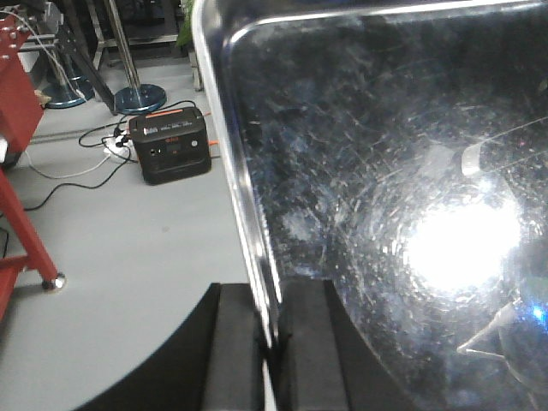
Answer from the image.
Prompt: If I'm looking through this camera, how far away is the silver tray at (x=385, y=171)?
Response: 16.6 cm

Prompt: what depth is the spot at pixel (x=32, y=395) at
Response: 128.3 cm

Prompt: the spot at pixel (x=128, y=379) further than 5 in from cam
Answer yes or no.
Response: no

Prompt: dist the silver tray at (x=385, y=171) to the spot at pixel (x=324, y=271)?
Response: 4.6 cm

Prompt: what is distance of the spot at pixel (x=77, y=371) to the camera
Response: 132.2 cm

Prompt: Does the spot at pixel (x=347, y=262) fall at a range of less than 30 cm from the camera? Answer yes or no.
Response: yes

